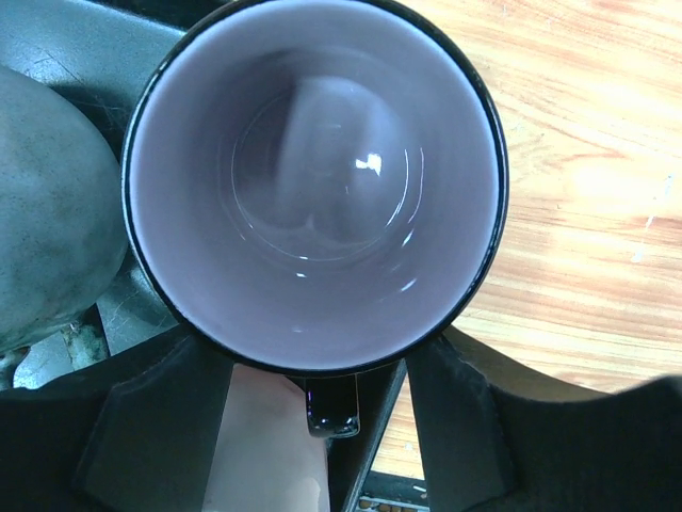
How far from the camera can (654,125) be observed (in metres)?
0.178

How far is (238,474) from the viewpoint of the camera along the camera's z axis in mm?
128

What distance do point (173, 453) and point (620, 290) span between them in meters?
0.206

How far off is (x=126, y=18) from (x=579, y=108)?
18.7 cm

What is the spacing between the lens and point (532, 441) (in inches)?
2.06

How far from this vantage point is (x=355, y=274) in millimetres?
134

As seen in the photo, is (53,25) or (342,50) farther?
(53,25)

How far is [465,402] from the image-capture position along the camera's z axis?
7.8 cm

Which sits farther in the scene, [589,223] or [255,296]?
[589,223]

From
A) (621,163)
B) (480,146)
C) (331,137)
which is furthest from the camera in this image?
(621,163)

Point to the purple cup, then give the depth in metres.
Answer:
[314,181], 0.144 metres

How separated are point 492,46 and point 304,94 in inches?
3.51

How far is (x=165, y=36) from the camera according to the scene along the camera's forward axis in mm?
160

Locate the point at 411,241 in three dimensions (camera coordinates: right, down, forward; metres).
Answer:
(0.023, -0.004, 0.128)

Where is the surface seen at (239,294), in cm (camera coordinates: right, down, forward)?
(-2.7, 1.1, 11.2)

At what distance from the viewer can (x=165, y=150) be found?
0.096 meters

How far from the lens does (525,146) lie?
0.584 feet

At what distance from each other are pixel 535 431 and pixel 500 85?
0.157 meters
